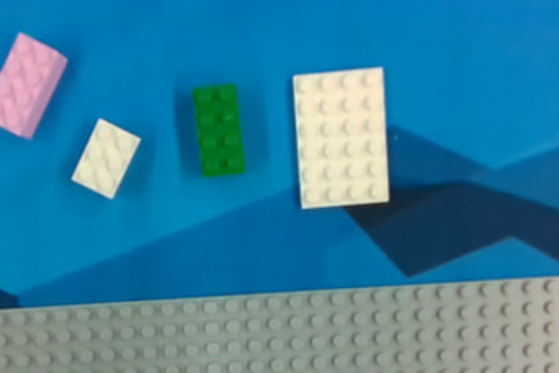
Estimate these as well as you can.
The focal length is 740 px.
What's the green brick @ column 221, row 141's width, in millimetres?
15 millimetres
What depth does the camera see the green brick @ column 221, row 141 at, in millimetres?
264 millimetres
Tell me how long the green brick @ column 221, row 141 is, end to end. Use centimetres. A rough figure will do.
3 centimetres
